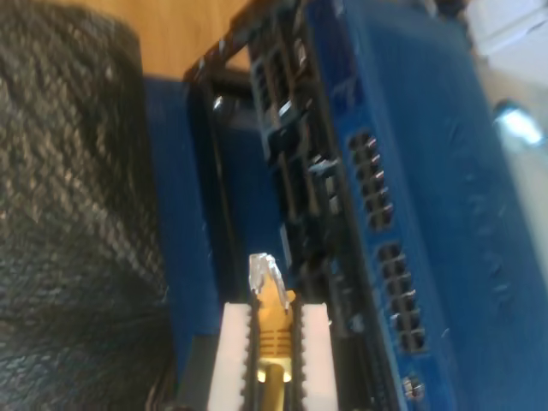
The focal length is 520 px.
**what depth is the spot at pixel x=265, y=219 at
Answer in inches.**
Around 23.9 in.

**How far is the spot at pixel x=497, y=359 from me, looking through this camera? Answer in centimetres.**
44.1 cm or so.

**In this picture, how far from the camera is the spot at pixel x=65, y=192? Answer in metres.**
It's 0.470 m away.

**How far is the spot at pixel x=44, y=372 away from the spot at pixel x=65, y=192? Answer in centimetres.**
About 15.3 cm apart.

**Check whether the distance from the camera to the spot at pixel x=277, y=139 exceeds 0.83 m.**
no

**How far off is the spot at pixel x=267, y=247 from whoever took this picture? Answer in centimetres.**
About 59.4 cm.

